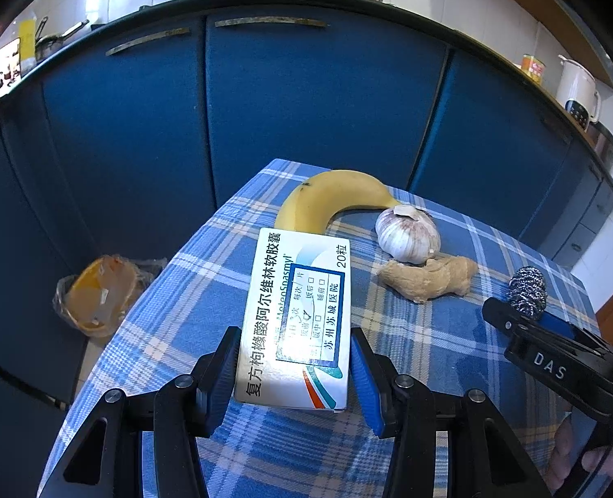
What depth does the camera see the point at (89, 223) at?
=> 45.2 centimetres
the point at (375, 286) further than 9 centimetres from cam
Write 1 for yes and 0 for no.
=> 1
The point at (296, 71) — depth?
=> 31.0 centimetres
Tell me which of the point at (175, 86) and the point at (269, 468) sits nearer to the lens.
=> the point at (269, 468)
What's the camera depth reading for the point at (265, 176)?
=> 27.1 centimetres
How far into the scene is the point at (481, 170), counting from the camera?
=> 42.8 centimetres
